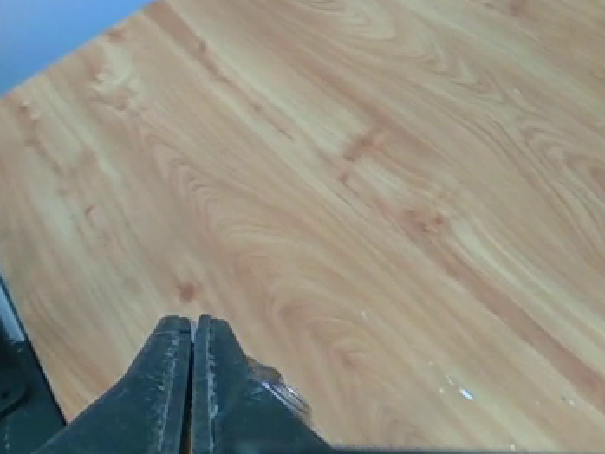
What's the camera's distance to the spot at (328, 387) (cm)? 45.4 cm
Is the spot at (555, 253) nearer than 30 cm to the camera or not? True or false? False
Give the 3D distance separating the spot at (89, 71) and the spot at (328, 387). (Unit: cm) 41.9 cm
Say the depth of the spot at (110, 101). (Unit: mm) 672 mm
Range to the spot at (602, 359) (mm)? 434 mm
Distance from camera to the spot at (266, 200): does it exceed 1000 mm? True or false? False
